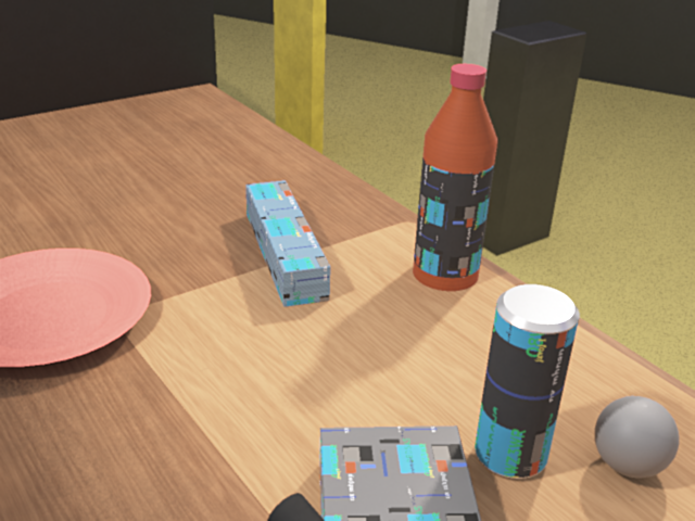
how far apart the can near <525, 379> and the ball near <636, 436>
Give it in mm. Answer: 94mm
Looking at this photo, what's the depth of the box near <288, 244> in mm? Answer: 777mm
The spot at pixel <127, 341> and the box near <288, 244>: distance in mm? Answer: 173mm
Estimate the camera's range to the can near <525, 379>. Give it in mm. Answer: 531mm
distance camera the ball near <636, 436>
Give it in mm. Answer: 555mm
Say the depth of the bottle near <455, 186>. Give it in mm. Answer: 731mm
